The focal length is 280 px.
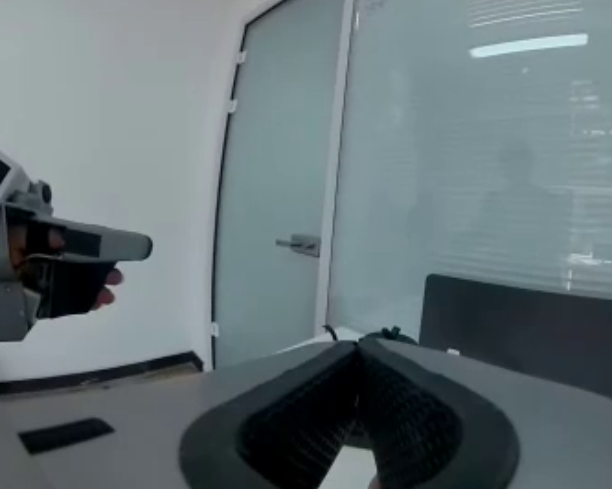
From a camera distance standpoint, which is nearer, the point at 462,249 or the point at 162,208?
the point at 462,249

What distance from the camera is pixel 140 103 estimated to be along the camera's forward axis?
4.836 feet

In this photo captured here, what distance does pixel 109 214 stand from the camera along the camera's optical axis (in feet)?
4.92

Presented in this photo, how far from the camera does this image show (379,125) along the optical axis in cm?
82.6

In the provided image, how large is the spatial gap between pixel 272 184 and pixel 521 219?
101.8 centimetres

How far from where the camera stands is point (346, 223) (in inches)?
37.14

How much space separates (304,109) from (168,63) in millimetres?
1116

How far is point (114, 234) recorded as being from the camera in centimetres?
23.2

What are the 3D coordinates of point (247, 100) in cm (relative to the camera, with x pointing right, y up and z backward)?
(-35.9, 80.2, -145.7)

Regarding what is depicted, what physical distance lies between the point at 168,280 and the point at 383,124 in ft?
5.22

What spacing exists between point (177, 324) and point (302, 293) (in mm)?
1138

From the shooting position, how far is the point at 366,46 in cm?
84.4

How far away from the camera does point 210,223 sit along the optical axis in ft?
5.54

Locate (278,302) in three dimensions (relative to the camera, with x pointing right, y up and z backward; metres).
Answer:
(-0.126, -0.259, -1.267)

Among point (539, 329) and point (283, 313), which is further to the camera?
point (283, 313)

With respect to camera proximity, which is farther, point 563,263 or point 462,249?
point 462,249

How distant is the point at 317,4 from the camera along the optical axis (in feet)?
3.45

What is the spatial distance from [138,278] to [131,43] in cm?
141.6

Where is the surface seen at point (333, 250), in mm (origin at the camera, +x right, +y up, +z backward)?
(97, -24, -991)

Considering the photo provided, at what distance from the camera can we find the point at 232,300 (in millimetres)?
1576

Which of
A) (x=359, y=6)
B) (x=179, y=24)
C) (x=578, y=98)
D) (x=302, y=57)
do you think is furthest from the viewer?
(x=179, y=24)

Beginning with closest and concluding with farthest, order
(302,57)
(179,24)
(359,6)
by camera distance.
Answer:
(359,6), (302,57), (179,24)

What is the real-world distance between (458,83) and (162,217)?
5.640ft
